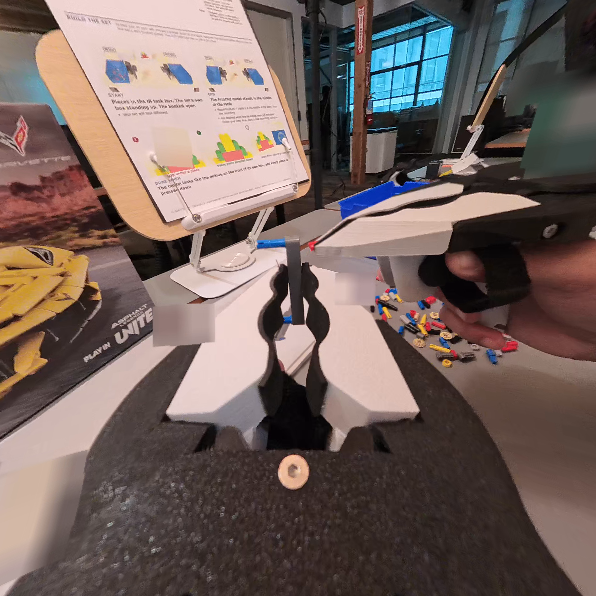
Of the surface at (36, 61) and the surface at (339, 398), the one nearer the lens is the surface at (339, 398).
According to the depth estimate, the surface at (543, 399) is 22.3 cm from the camera.
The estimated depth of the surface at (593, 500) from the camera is 16.4 cm.
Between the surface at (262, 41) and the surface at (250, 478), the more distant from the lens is the surface at (262, 41).
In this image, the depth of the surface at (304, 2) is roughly 57.0 cm.
